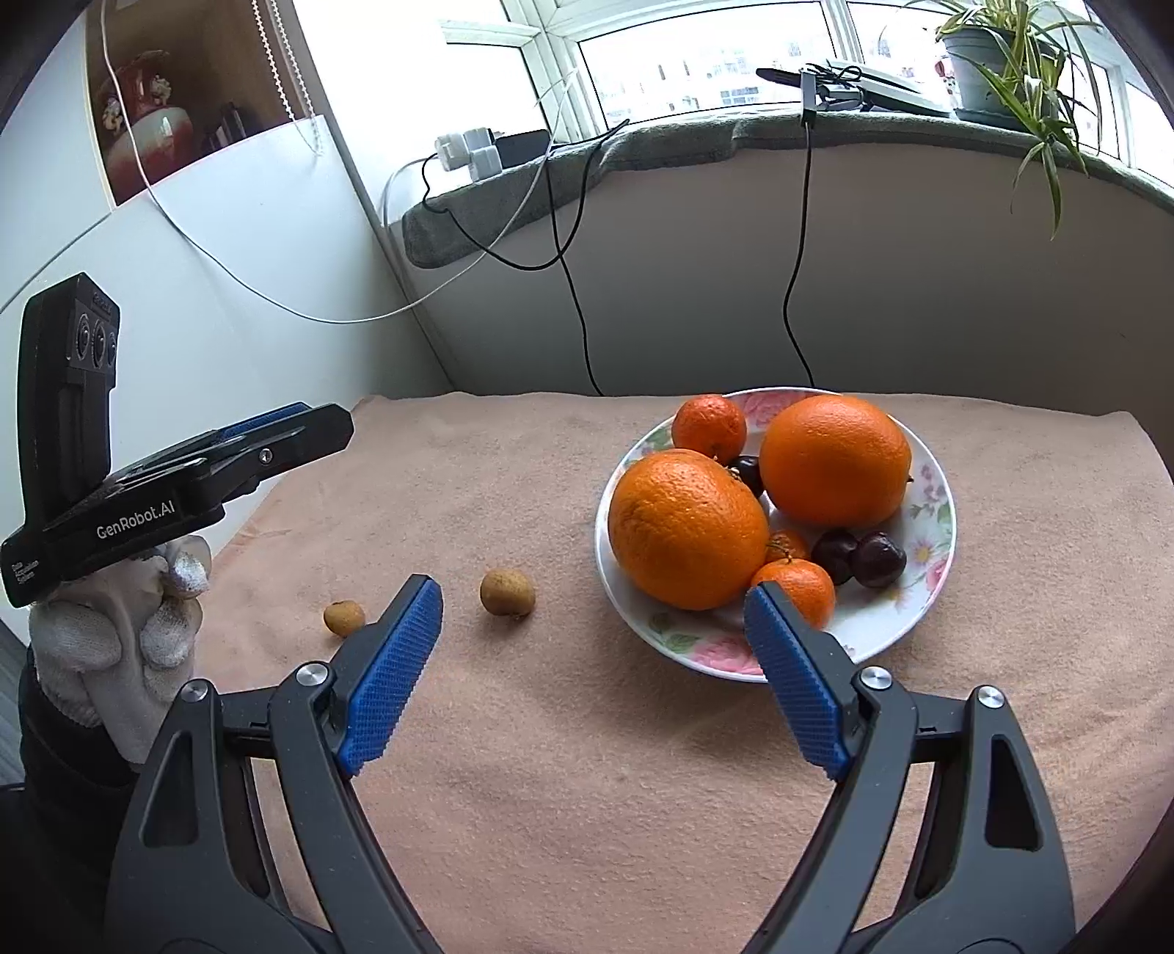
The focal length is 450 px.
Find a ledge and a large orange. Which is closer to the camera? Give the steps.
Ledge: pixel (703, 137), depth ≈ 30.8 cm
Large orange: pixel (687, 528), depth ≈ 16.0 cm
Compare the depths: 16.0 < 30.8
Closer: large orange
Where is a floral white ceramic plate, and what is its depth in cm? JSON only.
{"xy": [870, 621], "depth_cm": 14.8}
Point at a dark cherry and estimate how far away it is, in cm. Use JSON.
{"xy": [833, 551], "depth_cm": 17.8}
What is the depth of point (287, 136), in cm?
34.8
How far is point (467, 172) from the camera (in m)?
0.488
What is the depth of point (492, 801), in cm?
15.5
